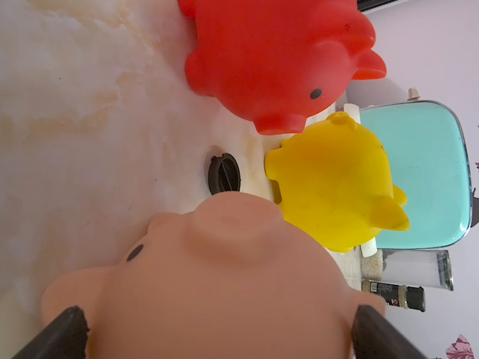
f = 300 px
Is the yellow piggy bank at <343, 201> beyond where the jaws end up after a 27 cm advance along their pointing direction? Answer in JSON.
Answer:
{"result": false}
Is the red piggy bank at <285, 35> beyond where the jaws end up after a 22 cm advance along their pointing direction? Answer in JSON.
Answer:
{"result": false}
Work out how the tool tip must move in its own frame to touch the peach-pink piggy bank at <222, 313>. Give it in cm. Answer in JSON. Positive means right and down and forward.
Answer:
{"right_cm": 0.2, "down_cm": -1.3, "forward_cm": -0.5}
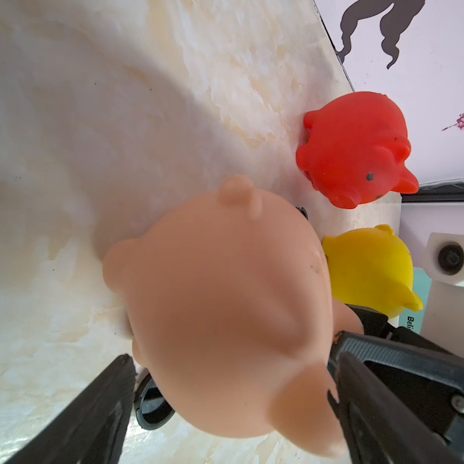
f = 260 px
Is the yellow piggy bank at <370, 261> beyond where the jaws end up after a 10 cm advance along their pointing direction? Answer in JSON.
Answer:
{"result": true}
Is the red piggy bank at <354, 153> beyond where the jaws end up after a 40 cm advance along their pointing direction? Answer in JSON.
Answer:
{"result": false}
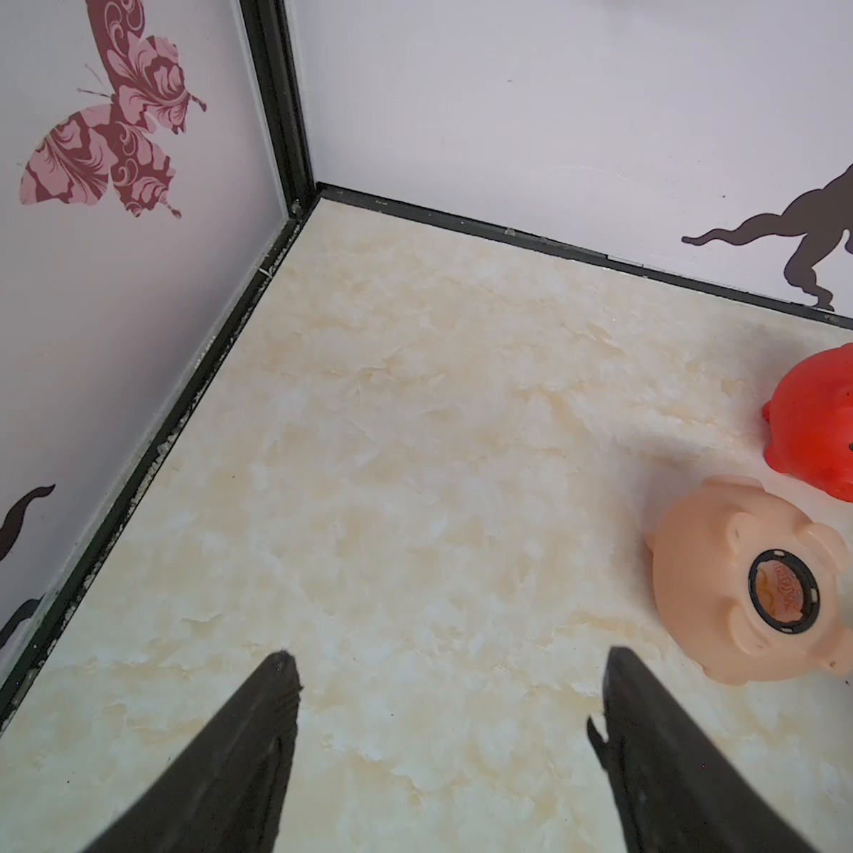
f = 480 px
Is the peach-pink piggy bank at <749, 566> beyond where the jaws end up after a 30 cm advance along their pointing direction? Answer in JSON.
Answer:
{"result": false}
